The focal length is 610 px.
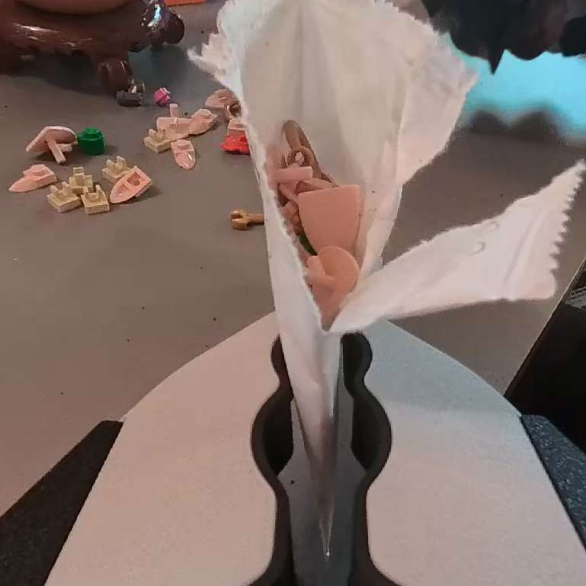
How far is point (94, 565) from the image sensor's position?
71 millimetres

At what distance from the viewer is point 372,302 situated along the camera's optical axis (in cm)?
9.4

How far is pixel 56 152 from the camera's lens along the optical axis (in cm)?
24.6

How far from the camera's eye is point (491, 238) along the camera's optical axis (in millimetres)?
89

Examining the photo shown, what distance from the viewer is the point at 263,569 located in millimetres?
69

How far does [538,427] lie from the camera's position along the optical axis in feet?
0.293

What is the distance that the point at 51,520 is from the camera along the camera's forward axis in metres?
0.078

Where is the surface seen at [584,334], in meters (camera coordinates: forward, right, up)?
(0.352, 0.173, -0.026)

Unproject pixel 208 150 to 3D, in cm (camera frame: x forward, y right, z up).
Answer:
(26.3, -3.4, 5.6)

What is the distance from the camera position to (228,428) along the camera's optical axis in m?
0.092

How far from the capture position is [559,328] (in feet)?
1.169
